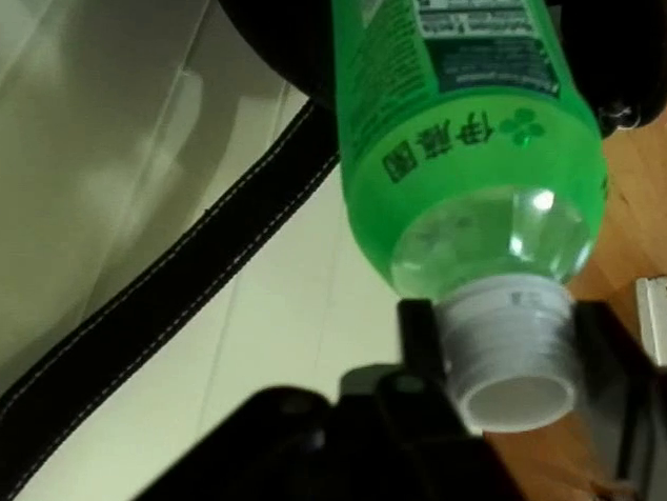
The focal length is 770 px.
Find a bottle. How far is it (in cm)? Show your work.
Location: (460, 78)
Edge pixels: (341, 164), (603, 152)
Span in the image = √((603 − 341)² + (164 − 152)²) = 262 px
True span ≈ 6.1 cm
Depth = focal length × true span ÷ span in the image = 770 × 6.1 ÷ 262 = 17.9 cm
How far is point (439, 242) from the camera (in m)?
0.167
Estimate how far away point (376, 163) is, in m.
0.175
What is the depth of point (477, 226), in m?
0.164
